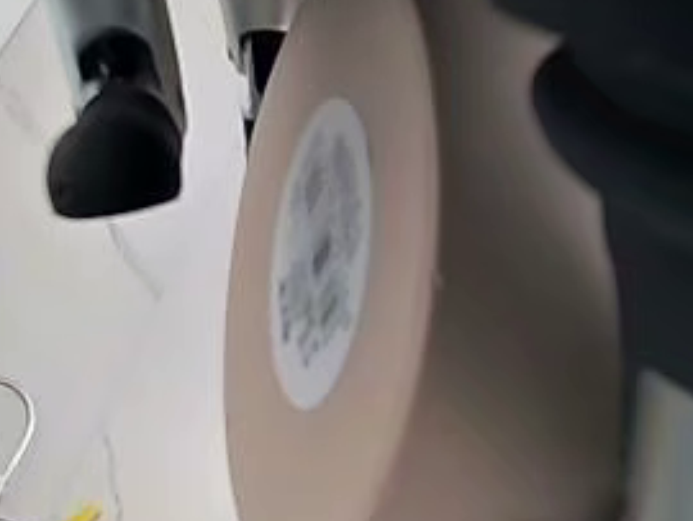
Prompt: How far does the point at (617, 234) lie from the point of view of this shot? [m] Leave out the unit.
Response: 0.069

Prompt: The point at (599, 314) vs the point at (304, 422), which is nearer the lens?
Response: point at (599, 314)

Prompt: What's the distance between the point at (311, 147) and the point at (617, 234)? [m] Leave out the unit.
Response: 0.059

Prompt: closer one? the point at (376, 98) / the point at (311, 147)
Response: point at (376, 98)

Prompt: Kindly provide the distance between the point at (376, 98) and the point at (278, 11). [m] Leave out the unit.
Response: 0.060

